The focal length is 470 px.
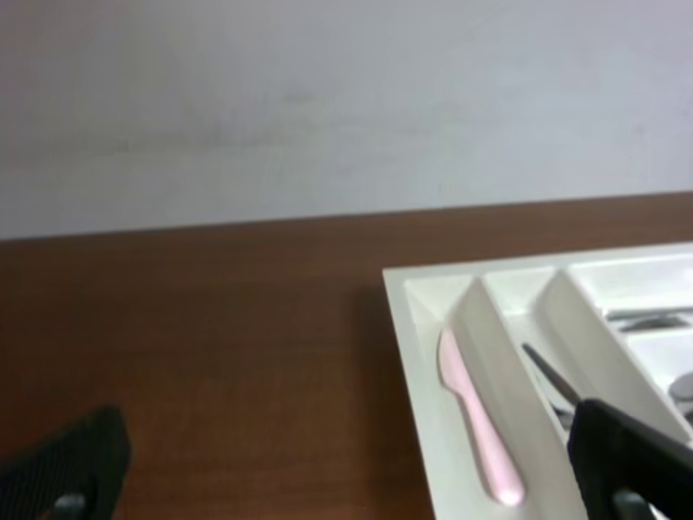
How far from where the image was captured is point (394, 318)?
40.9cm

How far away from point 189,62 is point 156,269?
0.826 ft

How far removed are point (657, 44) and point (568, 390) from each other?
45.4cm

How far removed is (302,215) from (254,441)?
0.365m

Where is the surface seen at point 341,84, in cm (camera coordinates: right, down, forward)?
(-0.6, -21.5, 57.6)

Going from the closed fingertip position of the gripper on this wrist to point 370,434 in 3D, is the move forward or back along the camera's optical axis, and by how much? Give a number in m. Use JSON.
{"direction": "forward", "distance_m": 0.272}

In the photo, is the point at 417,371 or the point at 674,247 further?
the point at 674,247

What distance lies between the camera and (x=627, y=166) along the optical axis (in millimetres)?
646

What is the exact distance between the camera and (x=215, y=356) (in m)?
0.450

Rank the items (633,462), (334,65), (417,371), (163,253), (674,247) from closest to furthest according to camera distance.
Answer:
1. (633,462)
2. (417,371)
3. (674,247)
4. (334,65)
5. (163,253)

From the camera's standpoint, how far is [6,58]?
0.543 m

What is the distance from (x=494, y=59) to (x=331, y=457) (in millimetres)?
486

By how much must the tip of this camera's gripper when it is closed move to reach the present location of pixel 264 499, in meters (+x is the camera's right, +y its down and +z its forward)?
(-0.058, 0.134, 0.233)

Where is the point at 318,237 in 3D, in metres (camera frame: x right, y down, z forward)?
(-0.037, -0.030, 0.624)

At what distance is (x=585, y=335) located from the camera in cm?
41.1

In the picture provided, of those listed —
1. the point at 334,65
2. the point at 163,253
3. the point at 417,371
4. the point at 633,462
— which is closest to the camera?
the point at 633,462

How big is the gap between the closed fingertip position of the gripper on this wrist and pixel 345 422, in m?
0.298

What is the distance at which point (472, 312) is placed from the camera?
1.486 feet

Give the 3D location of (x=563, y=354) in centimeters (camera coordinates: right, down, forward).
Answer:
(19.9, 8.7, 42.4)

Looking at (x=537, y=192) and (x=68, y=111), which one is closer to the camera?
(x=68, y=111)

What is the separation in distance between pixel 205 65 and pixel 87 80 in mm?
143

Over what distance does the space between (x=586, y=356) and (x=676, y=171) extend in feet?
1.350

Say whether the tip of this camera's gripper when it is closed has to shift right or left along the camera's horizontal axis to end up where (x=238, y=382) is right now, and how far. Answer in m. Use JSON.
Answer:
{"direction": "left", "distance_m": 0.096}

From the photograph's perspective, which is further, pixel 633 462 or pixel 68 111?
pixel 68 111

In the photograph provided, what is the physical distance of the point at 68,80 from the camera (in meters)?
0.559

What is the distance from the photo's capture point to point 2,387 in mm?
432

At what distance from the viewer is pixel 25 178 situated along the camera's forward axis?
2.041 ft
